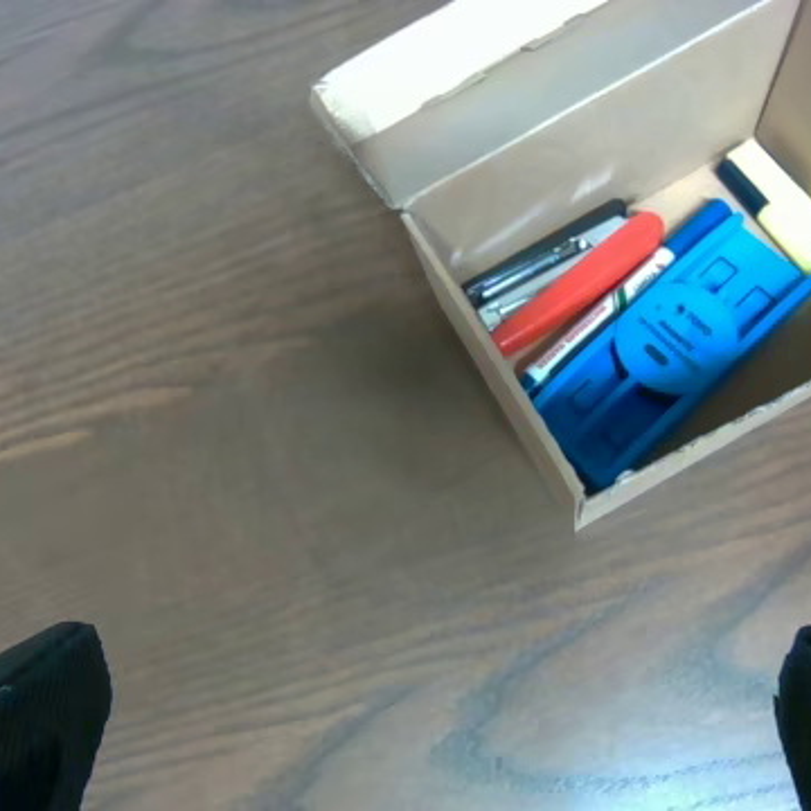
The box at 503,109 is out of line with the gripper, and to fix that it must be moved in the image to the left.
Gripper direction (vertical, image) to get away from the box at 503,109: down.
